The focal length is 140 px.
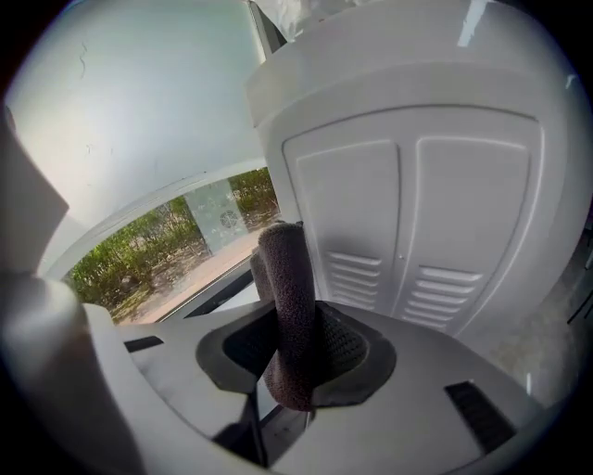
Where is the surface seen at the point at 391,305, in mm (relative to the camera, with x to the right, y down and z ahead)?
(93, 71, 115)

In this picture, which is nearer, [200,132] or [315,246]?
[315,246]

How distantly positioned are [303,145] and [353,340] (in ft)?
0.440

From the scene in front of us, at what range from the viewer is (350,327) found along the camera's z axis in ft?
0.211

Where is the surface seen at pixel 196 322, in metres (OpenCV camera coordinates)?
(-0.055, 0.049, 0.060)

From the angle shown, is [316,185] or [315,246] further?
[315,246]

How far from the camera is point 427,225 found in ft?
0.241

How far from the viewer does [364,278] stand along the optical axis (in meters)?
0.123

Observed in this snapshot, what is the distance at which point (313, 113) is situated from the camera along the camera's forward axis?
81 millimetres

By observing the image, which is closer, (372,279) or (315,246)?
(372,279)

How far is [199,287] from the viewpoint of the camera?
47.4 centimetres

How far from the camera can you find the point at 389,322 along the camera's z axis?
6.4cm

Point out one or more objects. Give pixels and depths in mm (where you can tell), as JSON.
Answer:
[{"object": "white water dispenser", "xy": [416, 186]}, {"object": "dark folded cloth", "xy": [285, 297], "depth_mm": 88}]

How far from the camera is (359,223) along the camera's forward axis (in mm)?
103

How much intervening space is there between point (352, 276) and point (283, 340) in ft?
0.282

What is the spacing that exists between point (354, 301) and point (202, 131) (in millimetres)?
655

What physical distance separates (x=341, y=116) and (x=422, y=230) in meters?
0.093

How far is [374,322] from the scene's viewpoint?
0.066 metres
